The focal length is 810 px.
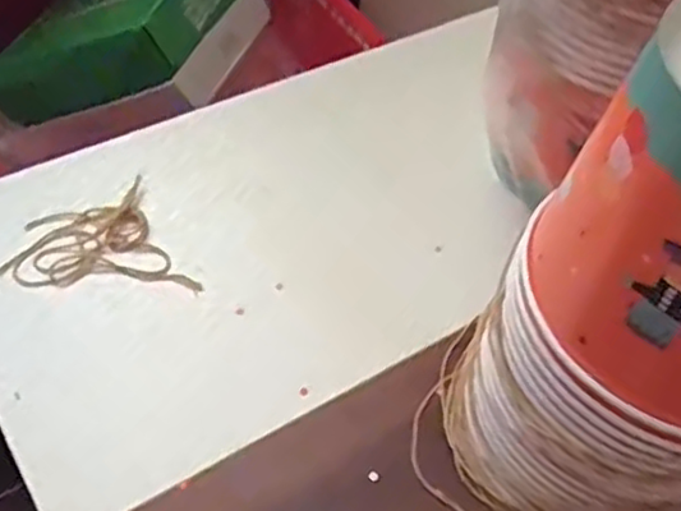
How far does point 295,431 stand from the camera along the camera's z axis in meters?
0.49

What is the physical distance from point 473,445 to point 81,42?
0.56m

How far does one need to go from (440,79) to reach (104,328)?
350 mm

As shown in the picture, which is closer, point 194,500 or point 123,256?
point 194,500

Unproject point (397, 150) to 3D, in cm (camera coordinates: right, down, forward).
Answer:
(4.5, -8.3, 63.7)

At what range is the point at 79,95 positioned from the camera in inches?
32.30

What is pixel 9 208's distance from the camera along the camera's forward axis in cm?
57.3

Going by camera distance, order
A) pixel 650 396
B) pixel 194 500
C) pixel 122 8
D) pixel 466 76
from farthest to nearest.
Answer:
pixel 122 8
pixel 466 76
pixel 194 500
pixel 650 396

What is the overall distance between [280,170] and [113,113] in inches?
10.66

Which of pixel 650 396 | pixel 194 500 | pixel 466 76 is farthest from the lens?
pixel 466 76

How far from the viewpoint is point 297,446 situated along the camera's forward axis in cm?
48.2

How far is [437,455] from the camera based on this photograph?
0.48 meters

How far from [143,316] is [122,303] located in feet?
0.07

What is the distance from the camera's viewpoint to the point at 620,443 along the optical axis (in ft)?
1.19

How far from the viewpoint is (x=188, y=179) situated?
23.97 inches

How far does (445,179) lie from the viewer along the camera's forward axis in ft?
2.05

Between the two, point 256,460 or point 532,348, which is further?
point 256,460

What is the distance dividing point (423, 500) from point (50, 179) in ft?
1.14

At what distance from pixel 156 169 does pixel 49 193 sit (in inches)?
3.09

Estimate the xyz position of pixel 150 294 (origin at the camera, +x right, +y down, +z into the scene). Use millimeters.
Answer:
(-128, 26, 547)

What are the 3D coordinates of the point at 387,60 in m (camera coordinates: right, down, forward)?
(0.042, -0.172, 0.713)

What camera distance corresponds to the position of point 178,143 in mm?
632

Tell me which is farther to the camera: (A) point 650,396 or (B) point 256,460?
(B) point 256,460
